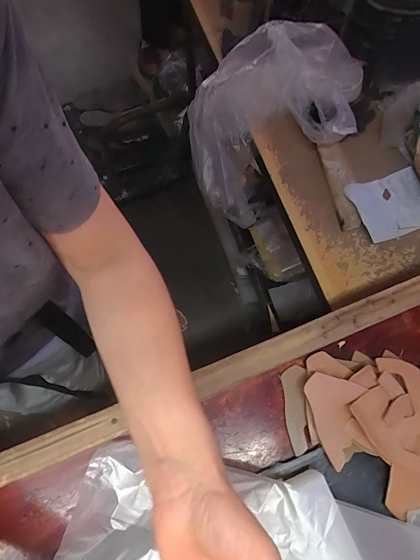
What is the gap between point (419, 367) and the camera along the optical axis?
39.8 centimetres

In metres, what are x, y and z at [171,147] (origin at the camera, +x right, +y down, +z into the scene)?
(-0.177, -0.613, 1.559)

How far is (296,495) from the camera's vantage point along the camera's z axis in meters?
0.318

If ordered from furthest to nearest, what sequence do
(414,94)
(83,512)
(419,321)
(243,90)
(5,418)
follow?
(5,418) → (243,90) → (414,94) → (419,321) → (83,512)

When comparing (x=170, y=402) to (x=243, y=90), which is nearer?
(x=170, y=402)

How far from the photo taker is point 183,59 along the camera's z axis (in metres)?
1.443

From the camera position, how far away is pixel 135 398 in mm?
251

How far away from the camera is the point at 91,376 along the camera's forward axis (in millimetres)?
745

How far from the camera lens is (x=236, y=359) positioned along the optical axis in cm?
39.4

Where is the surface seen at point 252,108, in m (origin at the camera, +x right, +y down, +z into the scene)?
(0.092, -0.371, 0.728)

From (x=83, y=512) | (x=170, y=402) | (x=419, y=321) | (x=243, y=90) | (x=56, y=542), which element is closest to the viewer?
(x=170, y=402)

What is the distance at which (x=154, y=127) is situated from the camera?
1.587 meters

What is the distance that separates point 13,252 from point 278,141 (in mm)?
622

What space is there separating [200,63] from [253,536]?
5.228 feet

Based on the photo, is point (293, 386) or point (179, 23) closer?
point (293, 386)

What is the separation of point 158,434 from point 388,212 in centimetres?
62.3

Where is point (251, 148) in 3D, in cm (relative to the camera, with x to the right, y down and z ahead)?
(9.1, -29.1, 74.7)

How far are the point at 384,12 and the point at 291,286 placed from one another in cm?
69.0

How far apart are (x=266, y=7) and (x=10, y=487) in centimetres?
108.7

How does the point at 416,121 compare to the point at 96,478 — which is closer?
the point at 96,478

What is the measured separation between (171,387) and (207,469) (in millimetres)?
59

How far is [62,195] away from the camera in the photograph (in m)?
0.247

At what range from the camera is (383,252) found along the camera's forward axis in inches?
24.93
